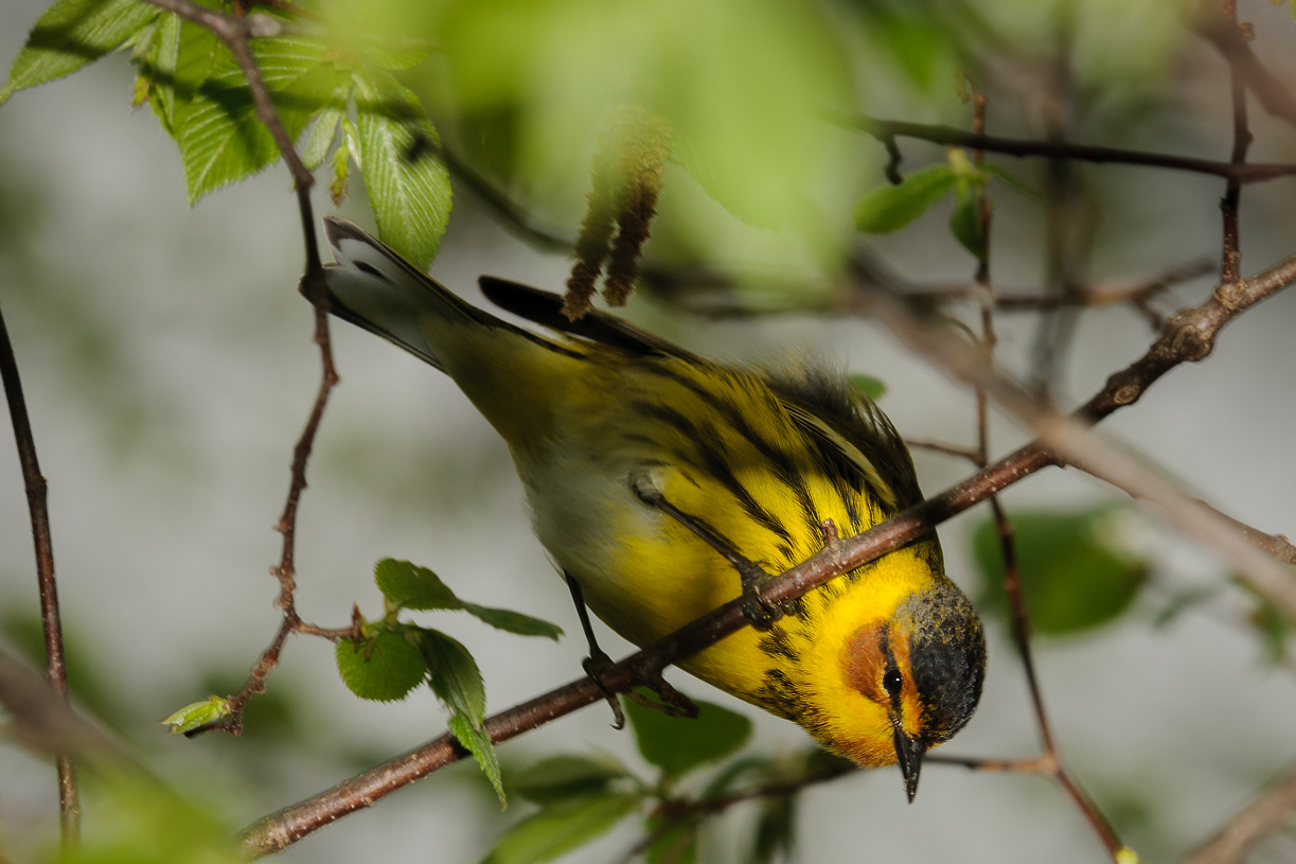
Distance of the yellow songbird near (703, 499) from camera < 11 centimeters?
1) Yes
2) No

2

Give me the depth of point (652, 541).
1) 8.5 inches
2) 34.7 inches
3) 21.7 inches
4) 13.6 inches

1

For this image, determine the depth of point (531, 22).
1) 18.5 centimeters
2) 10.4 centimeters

2

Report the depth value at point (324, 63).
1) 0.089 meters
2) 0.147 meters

2

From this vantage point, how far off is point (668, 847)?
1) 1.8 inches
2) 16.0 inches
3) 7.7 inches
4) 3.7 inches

3

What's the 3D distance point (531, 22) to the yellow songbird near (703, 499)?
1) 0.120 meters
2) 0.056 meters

1

